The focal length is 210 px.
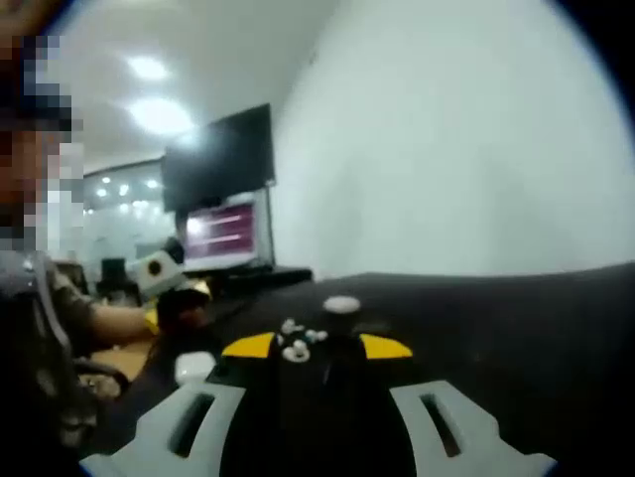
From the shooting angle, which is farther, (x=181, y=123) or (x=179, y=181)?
(x=181, y=123)

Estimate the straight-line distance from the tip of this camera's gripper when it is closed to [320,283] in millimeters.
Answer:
613

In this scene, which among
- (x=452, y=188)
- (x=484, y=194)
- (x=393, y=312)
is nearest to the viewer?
(x=393, y=312)

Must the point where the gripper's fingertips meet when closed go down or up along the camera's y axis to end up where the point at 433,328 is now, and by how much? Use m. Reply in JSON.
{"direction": "down", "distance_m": 0.057}

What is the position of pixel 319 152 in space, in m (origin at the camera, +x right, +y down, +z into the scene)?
(0.014, -0.532, 1.222)

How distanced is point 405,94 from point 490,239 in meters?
0.55

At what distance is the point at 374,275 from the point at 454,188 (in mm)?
437

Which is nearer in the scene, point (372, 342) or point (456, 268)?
point (372, 342)

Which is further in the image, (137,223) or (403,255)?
(137,223)

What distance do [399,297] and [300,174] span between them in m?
1.34

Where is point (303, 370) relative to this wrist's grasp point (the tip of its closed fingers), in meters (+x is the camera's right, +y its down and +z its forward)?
(-0.026, 0.073, 0.049)

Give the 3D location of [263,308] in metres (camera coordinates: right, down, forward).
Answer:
(-0.123, 0.158, 0.448)

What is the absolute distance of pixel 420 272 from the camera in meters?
0.63

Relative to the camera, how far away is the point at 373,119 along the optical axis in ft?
2.46

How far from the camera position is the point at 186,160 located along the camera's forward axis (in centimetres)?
80.6

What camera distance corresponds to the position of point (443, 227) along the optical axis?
538 mm

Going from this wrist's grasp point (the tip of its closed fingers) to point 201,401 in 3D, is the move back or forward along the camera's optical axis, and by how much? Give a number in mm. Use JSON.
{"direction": "back", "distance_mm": 84}

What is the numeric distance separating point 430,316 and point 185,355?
0.32 metres

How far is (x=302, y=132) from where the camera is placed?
56.89 inches

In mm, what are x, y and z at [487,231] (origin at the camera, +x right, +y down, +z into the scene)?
(426, -19, 400)

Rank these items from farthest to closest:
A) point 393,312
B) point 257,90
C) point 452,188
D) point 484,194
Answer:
point 257,90
point 452,188
point 484,194
point 393,312

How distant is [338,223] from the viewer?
111.1cm

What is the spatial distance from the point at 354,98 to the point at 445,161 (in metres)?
0.59

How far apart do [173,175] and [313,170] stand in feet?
2.83

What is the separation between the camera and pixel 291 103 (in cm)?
160.3

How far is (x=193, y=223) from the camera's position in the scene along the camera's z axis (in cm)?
84.6

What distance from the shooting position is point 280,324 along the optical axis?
0.33 meters
